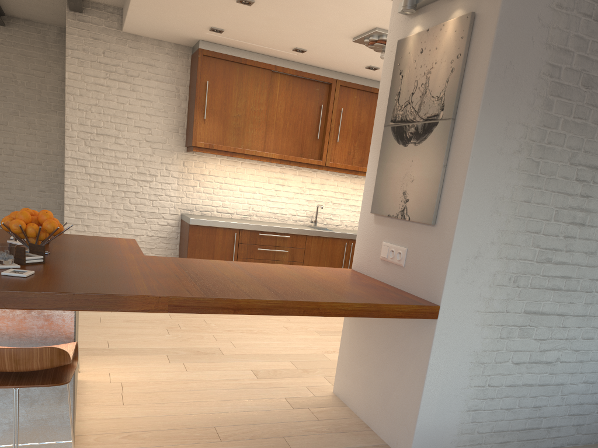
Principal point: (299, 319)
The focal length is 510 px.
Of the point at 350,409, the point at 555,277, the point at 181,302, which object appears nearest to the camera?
the point at 181,302

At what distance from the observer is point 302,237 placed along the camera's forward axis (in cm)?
640

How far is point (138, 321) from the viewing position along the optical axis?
4.81 m

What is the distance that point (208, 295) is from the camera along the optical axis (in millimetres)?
2193

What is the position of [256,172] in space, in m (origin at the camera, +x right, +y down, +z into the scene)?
(-0.55, -1.88, 6.56)

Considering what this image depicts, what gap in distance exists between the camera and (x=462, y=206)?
2.50m

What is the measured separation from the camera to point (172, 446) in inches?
107

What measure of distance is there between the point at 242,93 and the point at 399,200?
3.67 metres

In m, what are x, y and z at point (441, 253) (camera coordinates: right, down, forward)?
(0.73, -0.34, 2.62)

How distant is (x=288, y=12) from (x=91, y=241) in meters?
2.63

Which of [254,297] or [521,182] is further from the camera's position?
[521,182]

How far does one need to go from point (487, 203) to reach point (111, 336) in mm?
3157

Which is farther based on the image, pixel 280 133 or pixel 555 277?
pixel 280 133

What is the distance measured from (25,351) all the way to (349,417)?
2.11 meters

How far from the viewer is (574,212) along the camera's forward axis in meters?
2.78

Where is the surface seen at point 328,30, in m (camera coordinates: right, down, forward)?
(0.27, -2.62, 4.62)

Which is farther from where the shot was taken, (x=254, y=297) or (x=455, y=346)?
(x=455, y=346)

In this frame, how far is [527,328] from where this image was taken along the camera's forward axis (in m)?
2.89

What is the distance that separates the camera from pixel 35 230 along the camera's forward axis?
2480 mm

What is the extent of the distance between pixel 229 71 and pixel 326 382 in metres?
3.86

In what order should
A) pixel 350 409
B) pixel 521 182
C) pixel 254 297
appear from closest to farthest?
pixel 254 297 → pixel 521 182 → pixel 350 409

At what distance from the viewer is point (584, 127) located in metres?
2.64

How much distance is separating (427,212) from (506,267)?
51 cm
